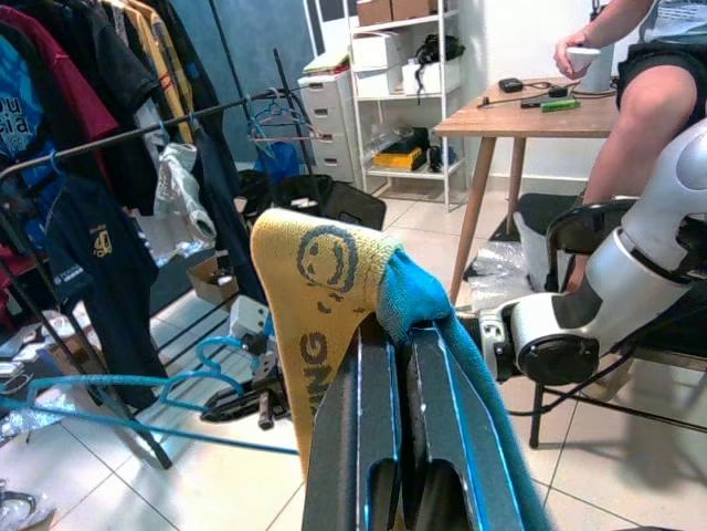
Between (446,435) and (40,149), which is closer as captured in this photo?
(446,435)

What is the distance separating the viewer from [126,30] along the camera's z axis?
1183mm

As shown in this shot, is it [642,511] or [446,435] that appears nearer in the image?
[446,435]

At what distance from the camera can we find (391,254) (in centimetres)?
9.8

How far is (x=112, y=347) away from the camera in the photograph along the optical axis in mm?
1207

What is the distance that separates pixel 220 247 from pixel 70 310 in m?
0.403

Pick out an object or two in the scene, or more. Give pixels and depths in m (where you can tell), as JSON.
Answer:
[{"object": "person", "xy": [646, 87]}, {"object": "wooden table", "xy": [520, 111], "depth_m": 1.329}, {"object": "clothes rack", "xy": [111, 138]}]

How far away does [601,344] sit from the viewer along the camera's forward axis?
37.8 cm

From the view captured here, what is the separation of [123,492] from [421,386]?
1.426 m

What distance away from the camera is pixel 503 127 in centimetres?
123.1

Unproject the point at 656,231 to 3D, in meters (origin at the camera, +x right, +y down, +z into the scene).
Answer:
(0.210, -0.023, 0.313)

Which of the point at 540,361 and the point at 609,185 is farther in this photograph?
the point at 609,185

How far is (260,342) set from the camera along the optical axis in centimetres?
43.9

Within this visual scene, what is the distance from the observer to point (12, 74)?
102.2cm

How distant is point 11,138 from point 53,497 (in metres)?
0.941

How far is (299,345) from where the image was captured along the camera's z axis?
12.6 cm

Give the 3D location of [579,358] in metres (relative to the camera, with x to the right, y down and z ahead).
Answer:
(0.190, 0.081, 0.383)

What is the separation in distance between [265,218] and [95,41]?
129.4 cm
